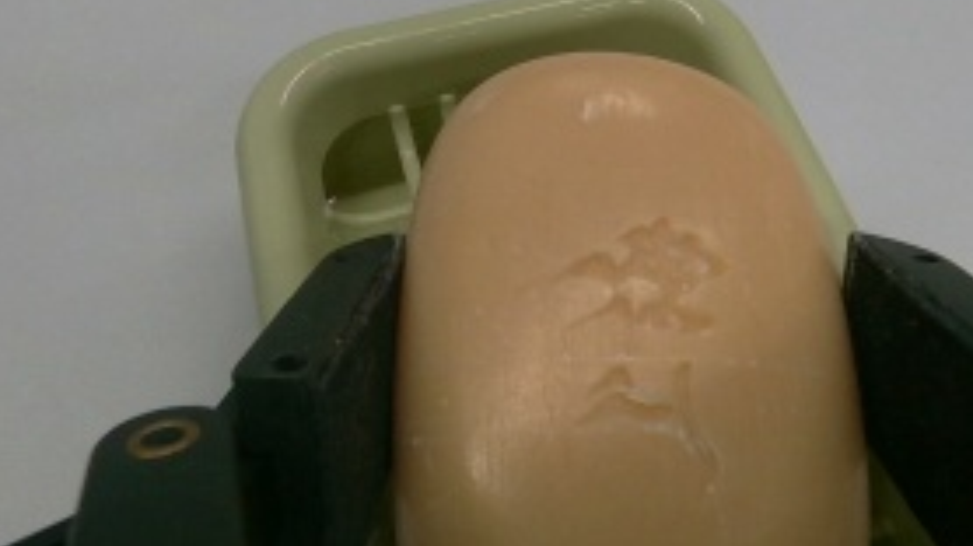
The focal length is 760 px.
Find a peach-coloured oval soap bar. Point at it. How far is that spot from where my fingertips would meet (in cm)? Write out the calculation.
Where the fingertips would meet: pixel (611, 295), depth ~ 11.4 cm
Peach-coloured oval soap bar: pixel (631, 446), depth ~ 7.3 cm
Forward = object depth - fingertip depth = 7.3 - 11.4 = -4.1 cm
Right of the fingertips ~ -0.1 cm
Down from the fingertips ~ 1.2 cm
Distance = sqrt(forward**2 + right**2 + down**2) = sqrt((-4.1)**2 + (-0.1)**2 + 1.2**2) = 4.3 cm
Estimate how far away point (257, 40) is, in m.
0.160
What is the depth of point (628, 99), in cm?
9.1
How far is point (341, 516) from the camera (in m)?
0.071
